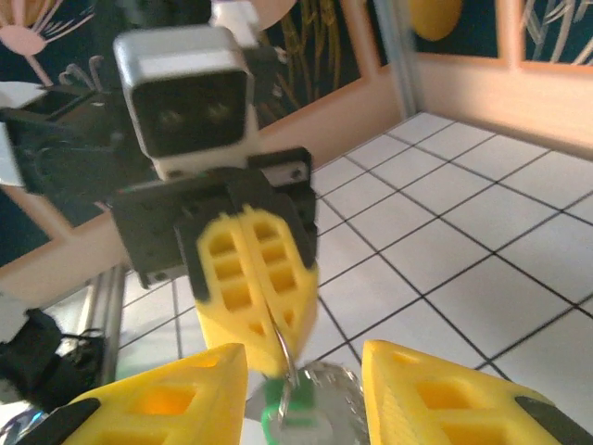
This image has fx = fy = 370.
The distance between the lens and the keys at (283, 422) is 0.132 m.
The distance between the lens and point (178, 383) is 0.070 m.
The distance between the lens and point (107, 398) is 0.064 m.
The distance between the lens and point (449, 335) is 0.369 m.
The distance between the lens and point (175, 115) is 0.131 m.
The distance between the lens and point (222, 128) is 0.146 m.
